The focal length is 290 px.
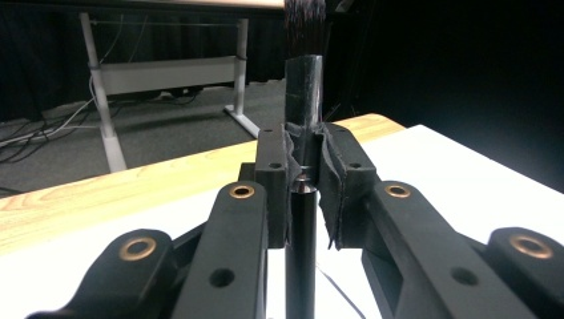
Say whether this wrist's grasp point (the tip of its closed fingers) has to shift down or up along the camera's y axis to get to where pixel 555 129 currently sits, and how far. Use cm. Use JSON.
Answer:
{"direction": "up", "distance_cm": 7.4}

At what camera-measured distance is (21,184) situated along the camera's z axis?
117.2 centimetres

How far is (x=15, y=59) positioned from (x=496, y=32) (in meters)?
1.99

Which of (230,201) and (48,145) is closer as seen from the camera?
(230,201)

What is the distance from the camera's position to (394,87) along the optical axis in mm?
1169

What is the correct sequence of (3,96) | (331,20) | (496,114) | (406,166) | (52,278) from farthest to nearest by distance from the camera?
1. (3,96)
2. (331,20)
3. (496,114)
4. (406,166)
5. (52,278)

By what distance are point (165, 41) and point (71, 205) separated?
5.073 feet

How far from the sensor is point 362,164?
81mm

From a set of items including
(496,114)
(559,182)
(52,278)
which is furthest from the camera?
(496,114)

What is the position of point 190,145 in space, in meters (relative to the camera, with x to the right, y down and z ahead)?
(-0.480, -0.075, 1.519)

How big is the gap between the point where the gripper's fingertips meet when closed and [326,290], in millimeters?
159

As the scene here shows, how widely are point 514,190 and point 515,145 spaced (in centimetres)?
48.3

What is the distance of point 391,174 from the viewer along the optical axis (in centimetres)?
38.8

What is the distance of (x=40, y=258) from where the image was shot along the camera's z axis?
0.22m

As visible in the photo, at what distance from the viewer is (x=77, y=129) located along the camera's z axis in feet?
5.09

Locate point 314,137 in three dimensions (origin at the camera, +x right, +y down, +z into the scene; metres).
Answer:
(0.010, -0.007, 0.092)

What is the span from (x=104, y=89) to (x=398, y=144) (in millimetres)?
1377

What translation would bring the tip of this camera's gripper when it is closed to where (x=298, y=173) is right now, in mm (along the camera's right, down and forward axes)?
(-4, 3, -15)

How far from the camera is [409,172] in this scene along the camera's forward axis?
0.40m

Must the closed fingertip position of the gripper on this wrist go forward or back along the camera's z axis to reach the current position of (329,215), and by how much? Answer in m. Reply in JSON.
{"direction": "back", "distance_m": 0.023}

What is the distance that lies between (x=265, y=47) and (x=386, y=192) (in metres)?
2.29

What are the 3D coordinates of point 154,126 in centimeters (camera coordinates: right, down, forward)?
(-71.7, -18.5, 162.3)

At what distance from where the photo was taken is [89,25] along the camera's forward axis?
115.9 centimetres

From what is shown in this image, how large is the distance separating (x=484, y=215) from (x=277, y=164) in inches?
14.17

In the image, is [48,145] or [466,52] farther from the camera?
[48,145]

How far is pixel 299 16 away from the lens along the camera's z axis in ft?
0.31
